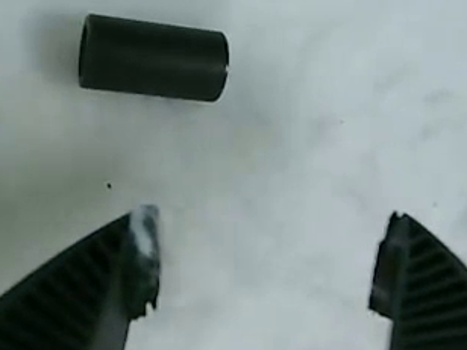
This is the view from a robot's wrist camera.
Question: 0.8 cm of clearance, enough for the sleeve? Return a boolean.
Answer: false

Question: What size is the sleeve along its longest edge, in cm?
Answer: 3.7

